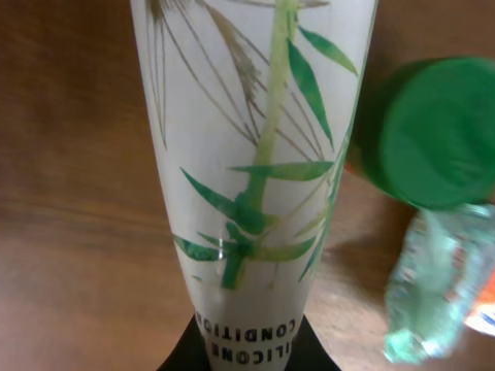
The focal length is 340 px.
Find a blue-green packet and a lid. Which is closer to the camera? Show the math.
Blue-green packet: pixel (454, 247), depth ≈ 20.8 cm
Lid: pixel (440, 138), depth ≈ 14.3 cm
Comparison: 14.3 < 20.8
Closer to the camera: lid
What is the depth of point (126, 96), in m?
0.201
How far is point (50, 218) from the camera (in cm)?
21.3
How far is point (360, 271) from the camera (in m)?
0.251
